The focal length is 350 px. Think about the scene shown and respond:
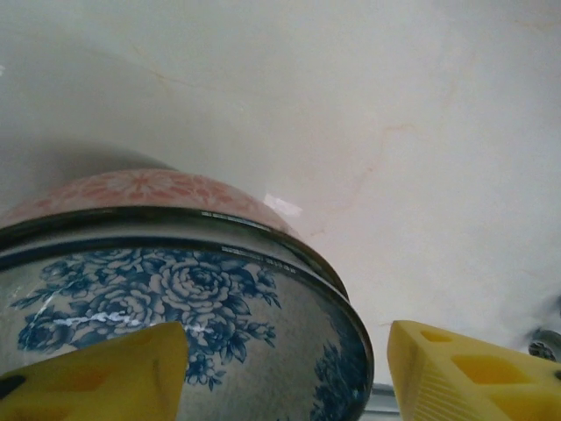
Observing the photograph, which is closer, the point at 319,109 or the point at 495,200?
the point at 319,109

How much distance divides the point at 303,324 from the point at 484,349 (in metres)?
0.055

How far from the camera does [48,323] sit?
4.17 inches

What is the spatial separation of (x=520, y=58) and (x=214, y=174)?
0.401ft

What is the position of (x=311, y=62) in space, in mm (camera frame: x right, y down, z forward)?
(10, -47, 110)

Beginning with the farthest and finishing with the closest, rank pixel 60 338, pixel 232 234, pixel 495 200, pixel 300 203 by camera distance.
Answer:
pixel 495 200 > pixel 300 203 > pixel 60 338 > pixel 232 234

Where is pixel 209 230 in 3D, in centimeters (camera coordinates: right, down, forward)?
(-1.3, 0.4, 6.5)

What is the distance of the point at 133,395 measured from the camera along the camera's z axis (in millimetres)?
64

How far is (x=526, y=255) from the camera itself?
8.53 inches

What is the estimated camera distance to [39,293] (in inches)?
3.86

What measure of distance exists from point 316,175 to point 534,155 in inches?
4.31

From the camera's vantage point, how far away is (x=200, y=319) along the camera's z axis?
0.130 m

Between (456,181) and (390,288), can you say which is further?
(390,288)

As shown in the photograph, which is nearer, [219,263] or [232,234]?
[232,234]

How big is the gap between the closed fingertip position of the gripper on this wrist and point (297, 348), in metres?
0.029

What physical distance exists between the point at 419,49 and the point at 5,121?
0.429 feet

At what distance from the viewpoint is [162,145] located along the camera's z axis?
0.114 metres

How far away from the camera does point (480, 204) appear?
17.4 cm

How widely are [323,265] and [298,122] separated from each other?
0.197 ft

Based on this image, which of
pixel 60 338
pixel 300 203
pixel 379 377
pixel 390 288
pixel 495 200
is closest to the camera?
pixel 60 338

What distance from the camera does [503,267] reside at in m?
0.218

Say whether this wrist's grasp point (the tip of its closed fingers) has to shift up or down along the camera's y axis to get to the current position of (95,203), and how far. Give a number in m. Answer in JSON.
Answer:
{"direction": "up", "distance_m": 0.036}

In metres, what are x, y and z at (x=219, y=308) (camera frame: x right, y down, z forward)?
(-0.023, 0.036, 0.128)

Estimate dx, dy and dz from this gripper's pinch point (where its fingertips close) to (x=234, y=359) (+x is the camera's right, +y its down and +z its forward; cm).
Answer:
(-2.0, 2.3, 3.9)

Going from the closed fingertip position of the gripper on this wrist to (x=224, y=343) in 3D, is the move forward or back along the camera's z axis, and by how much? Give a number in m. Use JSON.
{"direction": "forward", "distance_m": 0.039}

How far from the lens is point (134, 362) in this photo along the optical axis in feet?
0.227

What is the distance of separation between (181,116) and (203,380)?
0.100m
